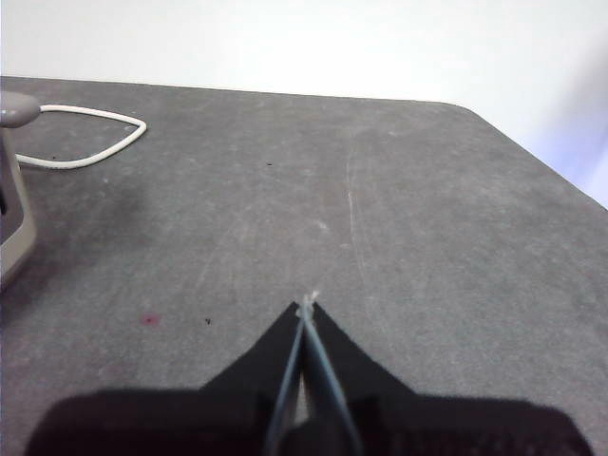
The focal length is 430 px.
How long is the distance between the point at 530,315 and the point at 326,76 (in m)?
0.527

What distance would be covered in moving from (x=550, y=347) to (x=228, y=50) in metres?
0.604

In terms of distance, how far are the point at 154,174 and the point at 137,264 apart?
151 mm

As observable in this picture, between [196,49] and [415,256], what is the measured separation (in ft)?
1.675

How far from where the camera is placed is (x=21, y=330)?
258 millimetres

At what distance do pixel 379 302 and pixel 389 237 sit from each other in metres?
0.088

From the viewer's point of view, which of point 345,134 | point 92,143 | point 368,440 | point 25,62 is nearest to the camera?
point 368,440

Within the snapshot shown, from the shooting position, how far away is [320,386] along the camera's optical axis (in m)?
0.097

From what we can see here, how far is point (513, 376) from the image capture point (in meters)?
0.270

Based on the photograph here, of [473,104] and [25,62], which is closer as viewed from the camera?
[25,62]

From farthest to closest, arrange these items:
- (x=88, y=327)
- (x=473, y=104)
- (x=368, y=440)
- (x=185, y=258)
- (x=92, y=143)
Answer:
(x=473, y=104)
(x=92, y=143)
(x=185, y=258)
(x=88, y=327)
(x=368, y=440)

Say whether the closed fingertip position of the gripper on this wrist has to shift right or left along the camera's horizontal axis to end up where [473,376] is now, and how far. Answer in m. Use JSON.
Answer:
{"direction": "right", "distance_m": 0.101}

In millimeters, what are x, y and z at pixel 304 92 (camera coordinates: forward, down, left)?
(730, -228, 12)

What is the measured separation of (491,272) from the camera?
0.359 meters

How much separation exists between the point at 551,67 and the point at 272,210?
0.600 m

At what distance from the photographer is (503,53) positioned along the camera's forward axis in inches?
27.97

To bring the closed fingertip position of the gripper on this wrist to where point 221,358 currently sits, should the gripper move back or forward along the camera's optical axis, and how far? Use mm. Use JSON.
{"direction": "forward", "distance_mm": 123}

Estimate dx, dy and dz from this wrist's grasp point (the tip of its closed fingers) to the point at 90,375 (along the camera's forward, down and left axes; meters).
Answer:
(0.104, 0.057, 0.122)

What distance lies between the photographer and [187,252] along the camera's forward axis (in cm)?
33.8

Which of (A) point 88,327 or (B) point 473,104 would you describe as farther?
(B) point 473,104

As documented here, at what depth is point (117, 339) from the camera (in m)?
0.260

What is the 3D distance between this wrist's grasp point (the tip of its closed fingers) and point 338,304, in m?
0.177

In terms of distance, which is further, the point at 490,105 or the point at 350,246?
the point at 490,105

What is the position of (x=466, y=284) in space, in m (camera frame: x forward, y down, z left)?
(0.342, 0.046, -0.124)

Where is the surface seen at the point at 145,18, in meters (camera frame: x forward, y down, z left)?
(0.643, -0.311, 0.248)

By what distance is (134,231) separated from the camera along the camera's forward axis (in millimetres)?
354

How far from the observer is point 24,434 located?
0.676ft
